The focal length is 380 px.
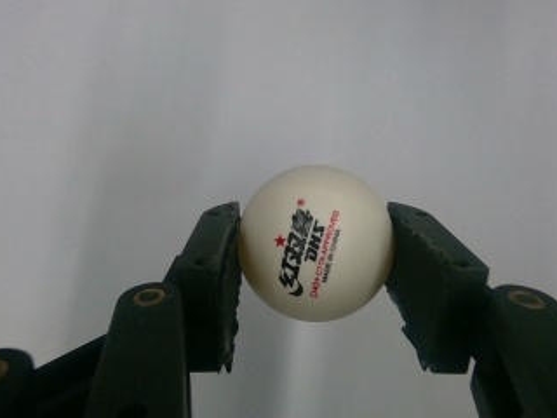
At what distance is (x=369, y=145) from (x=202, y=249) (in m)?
0.134

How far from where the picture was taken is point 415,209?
9.3 cm

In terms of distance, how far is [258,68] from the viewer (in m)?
0.201

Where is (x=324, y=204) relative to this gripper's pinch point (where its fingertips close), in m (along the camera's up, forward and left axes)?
(0.008, -0.041, 0.001)

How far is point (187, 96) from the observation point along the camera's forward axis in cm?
20.1

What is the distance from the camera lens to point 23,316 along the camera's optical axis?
18.7 centimetres

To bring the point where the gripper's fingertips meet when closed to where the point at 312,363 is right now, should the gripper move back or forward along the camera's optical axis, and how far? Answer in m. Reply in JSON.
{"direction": "forward", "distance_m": 0.060}

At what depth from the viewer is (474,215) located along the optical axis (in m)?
0.179

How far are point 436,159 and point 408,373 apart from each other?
0.102m

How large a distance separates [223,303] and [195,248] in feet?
0.042

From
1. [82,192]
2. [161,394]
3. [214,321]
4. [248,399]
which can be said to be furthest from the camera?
[82,192]

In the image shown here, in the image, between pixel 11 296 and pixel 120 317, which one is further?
pixel 11 296

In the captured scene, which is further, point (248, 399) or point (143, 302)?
point (248, 399)

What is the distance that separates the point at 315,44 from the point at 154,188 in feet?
0.374

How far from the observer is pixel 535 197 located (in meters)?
0.178

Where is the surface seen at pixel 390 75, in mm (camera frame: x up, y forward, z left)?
(69, 194, -58)

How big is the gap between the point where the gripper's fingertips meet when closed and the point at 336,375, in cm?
9.1

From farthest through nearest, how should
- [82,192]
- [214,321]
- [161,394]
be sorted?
[82,192]
[214,321]
[161,394]

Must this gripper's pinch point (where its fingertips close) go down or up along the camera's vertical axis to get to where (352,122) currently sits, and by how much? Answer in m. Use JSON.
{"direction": "up", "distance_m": 0.051}

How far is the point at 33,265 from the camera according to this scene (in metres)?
0.191

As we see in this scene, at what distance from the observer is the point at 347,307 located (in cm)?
7.7

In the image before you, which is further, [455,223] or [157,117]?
[157,117]

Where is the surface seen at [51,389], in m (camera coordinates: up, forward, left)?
(-0.029, 0.059, 0.036)

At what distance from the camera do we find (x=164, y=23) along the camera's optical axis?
0.210m

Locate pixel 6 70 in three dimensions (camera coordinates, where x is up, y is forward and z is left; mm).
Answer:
(78, 212, 153)

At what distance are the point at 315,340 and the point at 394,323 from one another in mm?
37
